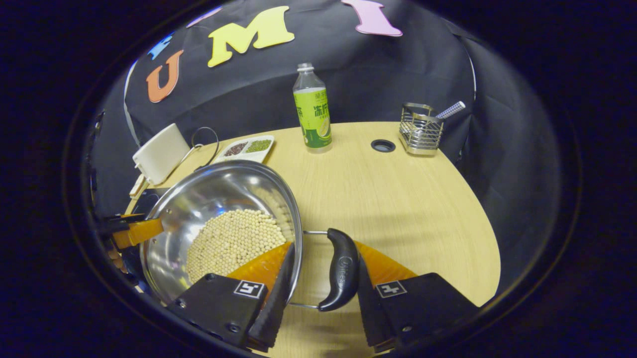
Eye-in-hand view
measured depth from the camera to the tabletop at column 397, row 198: 8.6 inches
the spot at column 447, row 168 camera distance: 9.6 inches
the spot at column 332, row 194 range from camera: 9.7 inches
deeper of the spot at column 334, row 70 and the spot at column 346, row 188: the spot at column 334, row 70
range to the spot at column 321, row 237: 7.6 inches
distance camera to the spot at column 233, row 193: 8.9 inches
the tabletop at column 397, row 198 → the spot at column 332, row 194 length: 4.0 inches
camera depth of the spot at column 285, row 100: 19.9 inches
